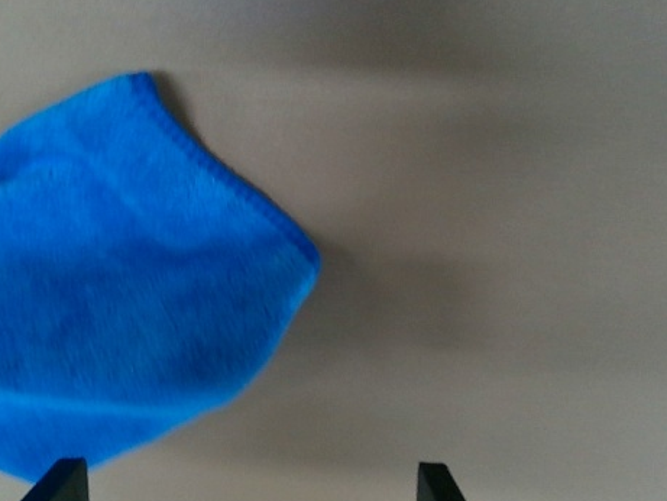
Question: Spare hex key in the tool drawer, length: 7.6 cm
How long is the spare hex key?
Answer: 7.6 cm

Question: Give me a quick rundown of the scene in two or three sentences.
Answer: A bright blue cloth lies on a plain greyish-beige surface, running out of frame on the left. The rest of the surface is empty apart from some soft shadows. Two dark gripper fingertips show at the bottom edge.

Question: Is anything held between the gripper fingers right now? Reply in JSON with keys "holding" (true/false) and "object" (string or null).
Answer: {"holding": false, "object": null}

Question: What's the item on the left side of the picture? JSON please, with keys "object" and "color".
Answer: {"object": "cloth", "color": "blue"}

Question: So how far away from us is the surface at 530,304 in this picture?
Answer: 0.206 m

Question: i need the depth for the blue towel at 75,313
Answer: 0.204 m

